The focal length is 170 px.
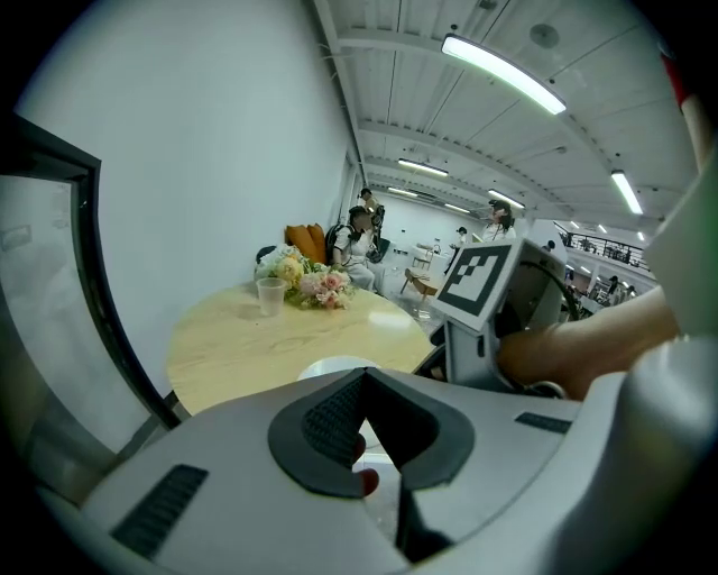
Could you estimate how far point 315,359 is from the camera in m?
0.273

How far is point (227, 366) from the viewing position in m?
0.207

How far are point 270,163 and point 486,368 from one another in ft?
4.992

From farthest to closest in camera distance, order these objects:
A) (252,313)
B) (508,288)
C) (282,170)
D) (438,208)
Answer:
(438,208) > (282,170) > (252,313) > (508,288)

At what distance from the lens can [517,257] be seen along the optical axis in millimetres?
76

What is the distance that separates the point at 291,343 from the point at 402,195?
5033 mm

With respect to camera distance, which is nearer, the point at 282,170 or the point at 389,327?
the point at 389,327

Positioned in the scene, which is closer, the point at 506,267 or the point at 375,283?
the point at 506,267

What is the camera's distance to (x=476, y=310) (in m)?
0.088

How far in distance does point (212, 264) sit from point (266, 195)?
659mm

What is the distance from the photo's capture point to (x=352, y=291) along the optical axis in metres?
0.514

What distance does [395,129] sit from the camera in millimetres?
2448

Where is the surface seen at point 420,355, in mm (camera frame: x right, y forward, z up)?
(121, 329, -147)

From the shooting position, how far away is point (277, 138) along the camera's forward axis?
0.958 metres

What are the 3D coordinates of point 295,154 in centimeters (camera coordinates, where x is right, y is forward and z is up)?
(-61.5, 128.2, 121.2)

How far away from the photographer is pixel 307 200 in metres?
1.880

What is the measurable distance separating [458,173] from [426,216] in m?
1.404

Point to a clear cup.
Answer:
(272,297)
